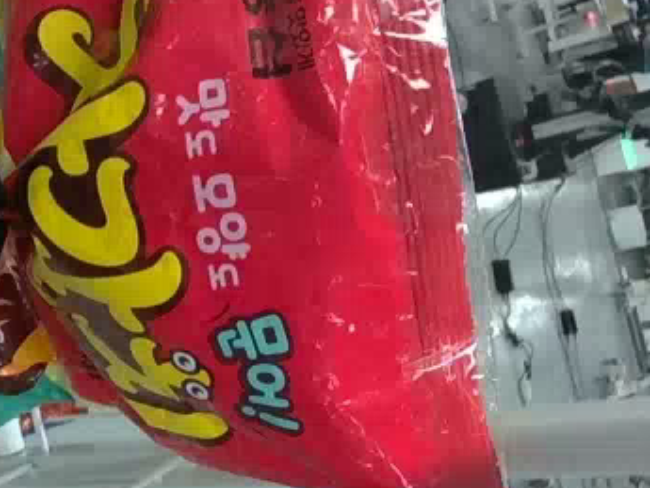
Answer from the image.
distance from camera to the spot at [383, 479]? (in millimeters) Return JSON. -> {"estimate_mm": 151}
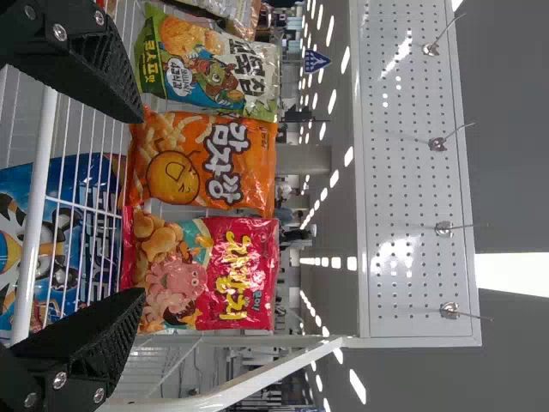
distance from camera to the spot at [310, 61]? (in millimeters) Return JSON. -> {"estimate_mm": 5625}
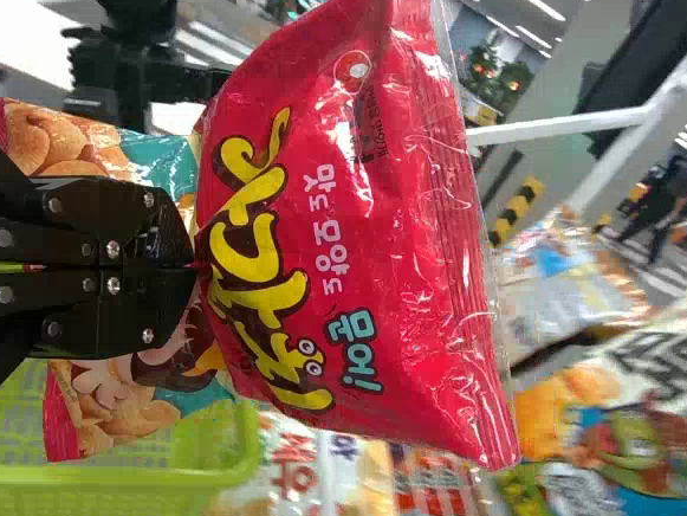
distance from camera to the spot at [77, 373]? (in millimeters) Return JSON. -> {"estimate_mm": 189}
